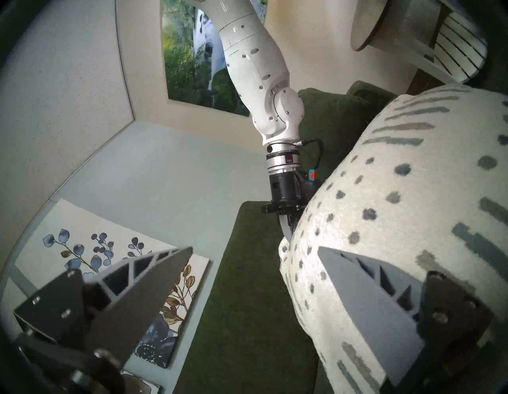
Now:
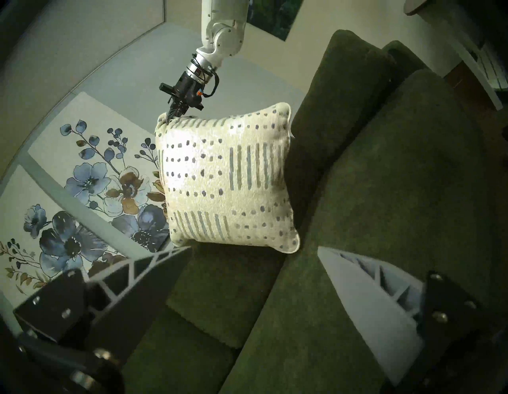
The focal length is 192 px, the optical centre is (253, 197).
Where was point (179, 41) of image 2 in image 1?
[152, 136]
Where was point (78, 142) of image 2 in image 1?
[62, 253]
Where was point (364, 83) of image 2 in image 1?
[343, 133]
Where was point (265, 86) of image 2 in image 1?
[241, 161]
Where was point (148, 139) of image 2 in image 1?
[135, 239]
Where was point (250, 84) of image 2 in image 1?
[227, 162]
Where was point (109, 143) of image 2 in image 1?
[94, 250]
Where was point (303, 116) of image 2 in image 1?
hidden
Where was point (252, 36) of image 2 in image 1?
[222, 119]
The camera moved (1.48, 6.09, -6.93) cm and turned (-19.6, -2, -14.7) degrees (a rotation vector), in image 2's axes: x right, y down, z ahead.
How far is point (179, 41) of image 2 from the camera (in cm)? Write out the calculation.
Match in image 1: (152, 136)
Lens distortion: too large to triangulate
Depth by eye ≈ 160.6 cm
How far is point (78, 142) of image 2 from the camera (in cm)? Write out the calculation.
Match in image 1: (62, 253)
Lens distortion: too large to triangulate
Depth by eye ≈ 108.5 cm
